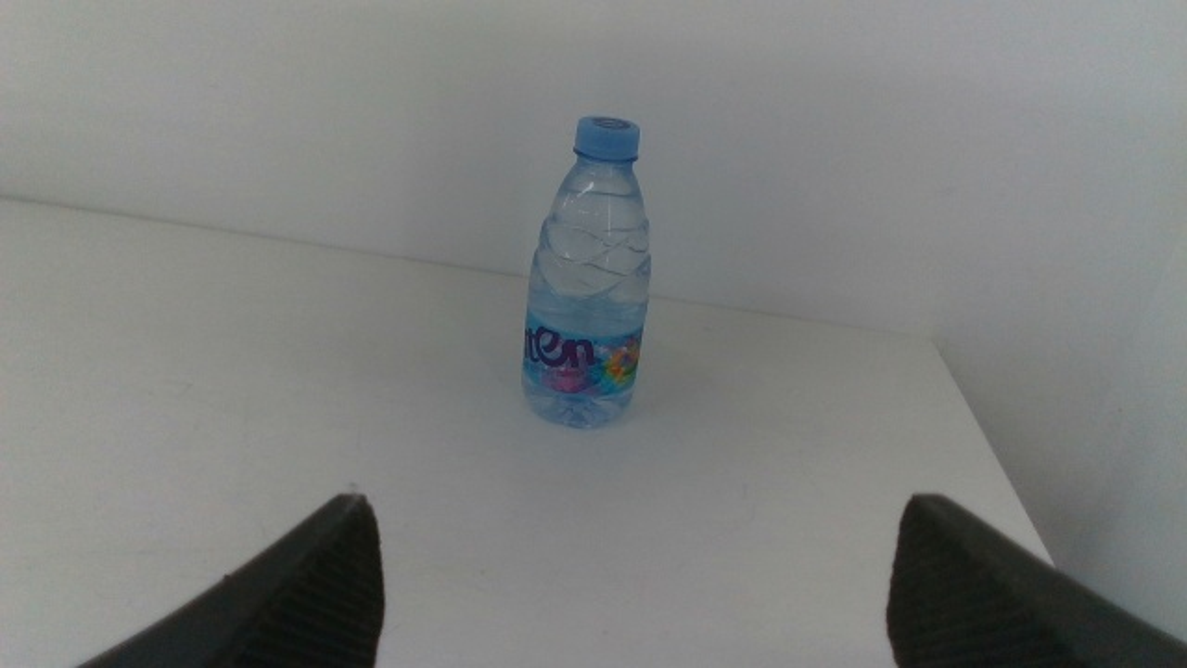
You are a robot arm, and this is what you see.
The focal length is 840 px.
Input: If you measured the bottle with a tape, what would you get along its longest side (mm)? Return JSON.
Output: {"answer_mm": 167}
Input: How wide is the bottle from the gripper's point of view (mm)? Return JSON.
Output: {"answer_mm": 61}
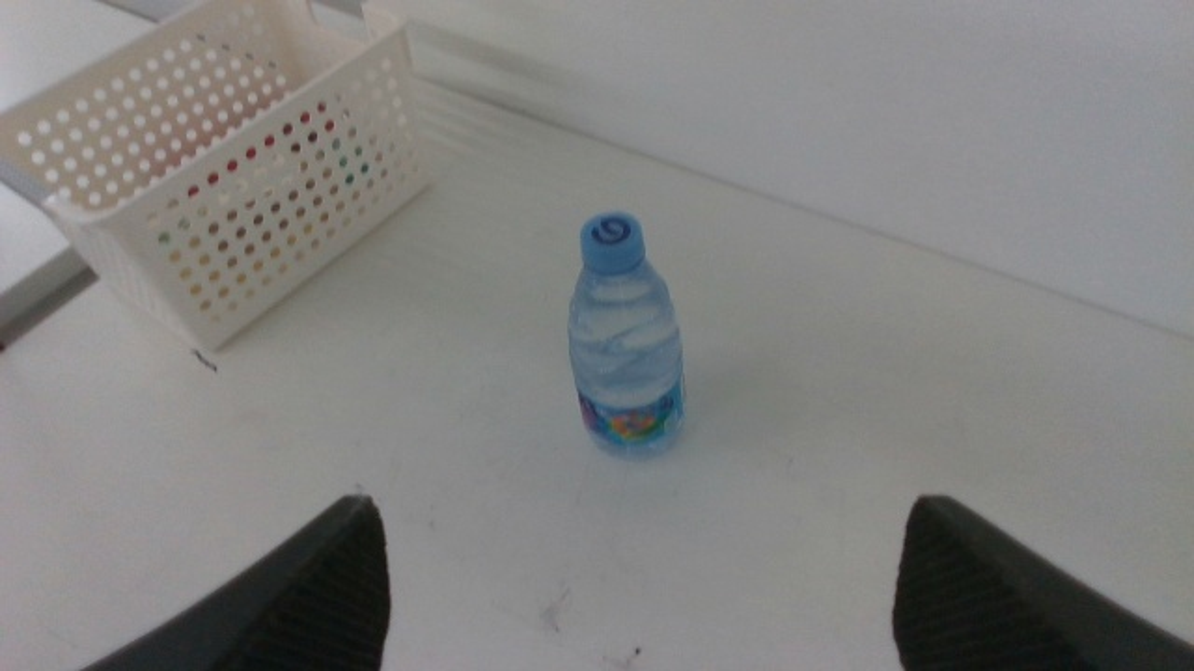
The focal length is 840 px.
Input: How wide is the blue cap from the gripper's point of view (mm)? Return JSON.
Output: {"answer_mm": 30}
